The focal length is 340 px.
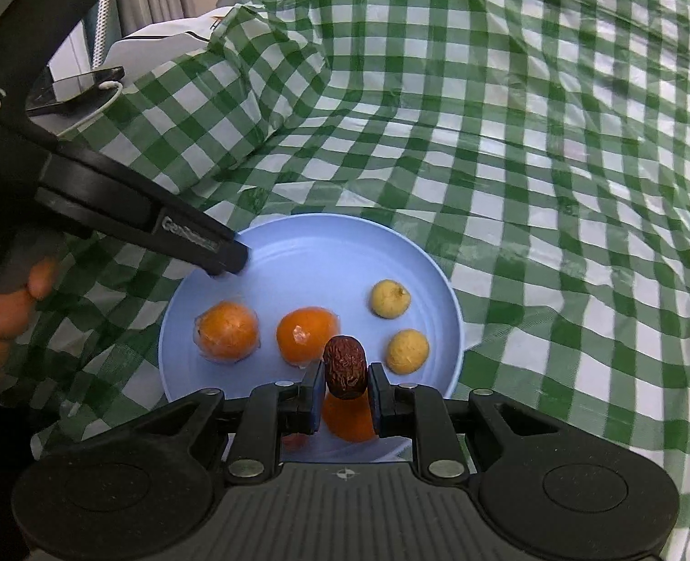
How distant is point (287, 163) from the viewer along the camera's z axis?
36.8 cm

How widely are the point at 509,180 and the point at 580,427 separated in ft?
0.885

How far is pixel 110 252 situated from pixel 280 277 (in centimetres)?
16.5

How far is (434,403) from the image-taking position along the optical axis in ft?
0.283

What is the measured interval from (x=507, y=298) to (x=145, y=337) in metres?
0.273

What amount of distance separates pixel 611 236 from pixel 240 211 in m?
0.382

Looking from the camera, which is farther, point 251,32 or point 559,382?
point 251,32

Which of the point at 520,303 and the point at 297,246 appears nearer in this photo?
the point at 520,303

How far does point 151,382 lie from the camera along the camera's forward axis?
199 mm

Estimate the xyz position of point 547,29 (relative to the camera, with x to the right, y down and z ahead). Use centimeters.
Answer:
(29.9, -37.7, 33.4)

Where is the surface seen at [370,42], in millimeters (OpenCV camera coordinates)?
(38, -366, 430)

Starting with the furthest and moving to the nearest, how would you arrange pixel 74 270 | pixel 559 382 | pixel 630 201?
pixel 630 201 → pixel 74 270 → pixel 559 382

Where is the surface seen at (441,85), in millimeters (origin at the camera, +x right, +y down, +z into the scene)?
(139, -285, 422)

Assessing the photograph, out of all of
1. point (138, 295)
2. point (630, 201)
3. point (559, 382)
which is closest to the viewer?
point (559, 382)

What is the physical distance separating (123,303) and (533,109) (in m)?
0.545

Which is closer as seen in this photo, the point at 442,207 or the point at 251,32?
the point at 442,207

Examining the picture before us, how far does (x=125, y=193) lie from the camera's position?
8.4cm

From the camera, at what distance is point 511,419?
0.077 m

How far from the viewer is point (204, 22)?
346 millimetres

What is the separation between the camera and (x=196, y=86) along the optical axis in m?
0.315

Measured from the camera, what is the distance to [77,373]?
18.6 centimetres

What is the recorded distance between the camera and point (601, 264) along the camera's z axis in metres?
0.257

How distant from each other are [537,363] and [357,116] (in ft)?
1.288
